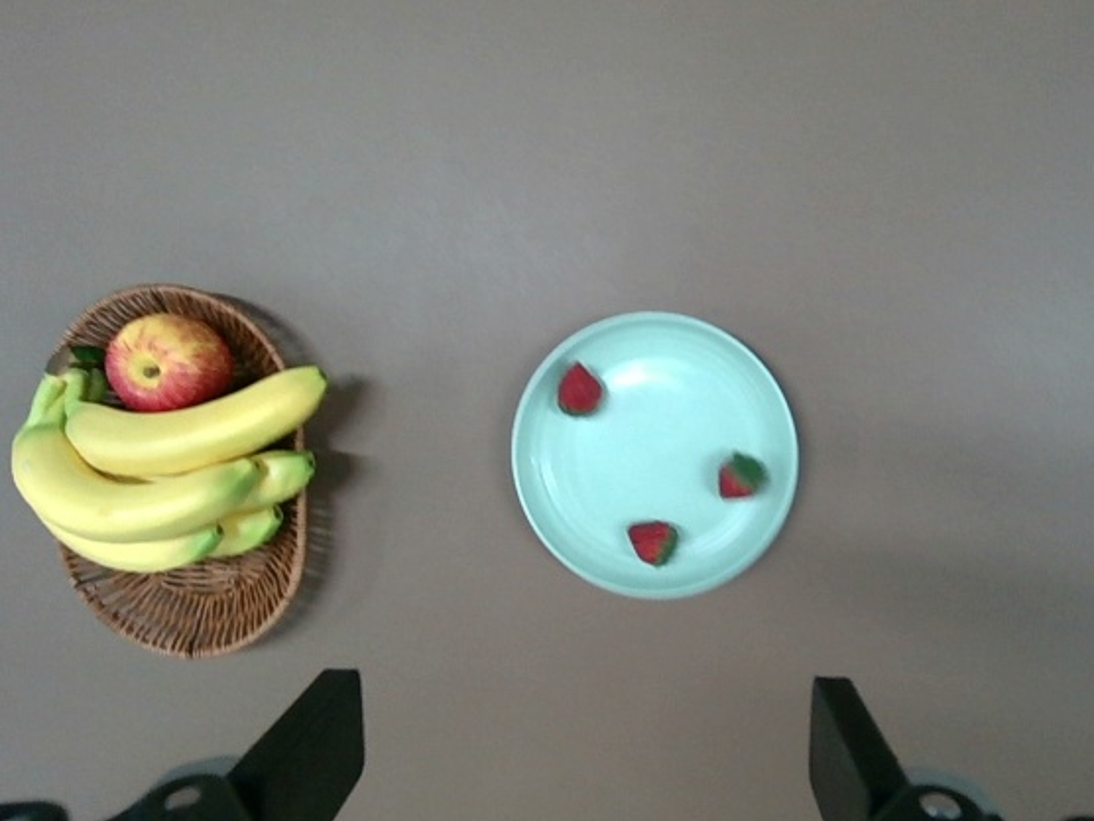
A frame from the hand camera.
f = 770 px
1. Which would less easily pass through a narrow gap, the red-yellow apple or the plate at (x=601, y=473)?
The plate
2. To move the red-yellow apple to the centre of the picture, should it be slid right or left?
Right
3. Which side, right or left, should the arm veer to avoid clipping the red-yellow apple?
Right
